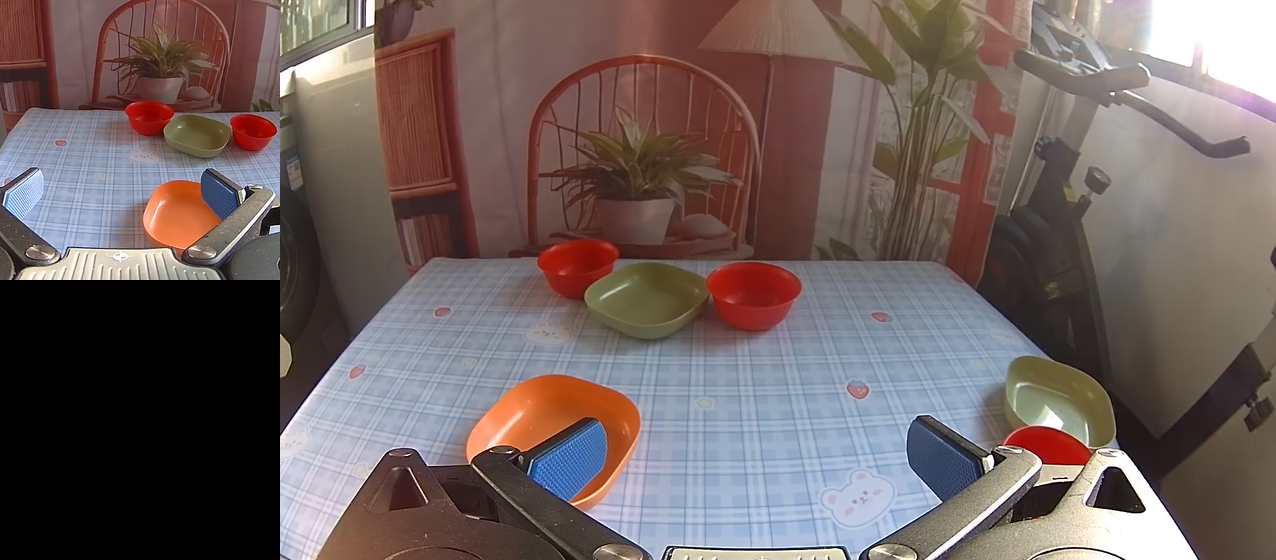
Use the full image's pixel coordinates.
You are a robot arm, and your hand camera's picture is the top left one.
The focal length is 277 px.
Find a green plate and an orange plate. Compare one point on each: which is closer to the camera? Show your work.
Green plate: pixel (197, 135), depth ≈ 61.4 cm
Orange plate: pixel (176, 212), depth ≈ 40.8 cm
Compare the depths: 40.8 < 61.4
Answer: orange plate
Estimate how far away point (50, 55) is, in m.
0.76
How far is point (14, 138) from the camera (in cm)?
60.5
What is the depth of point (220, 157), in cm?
53.6
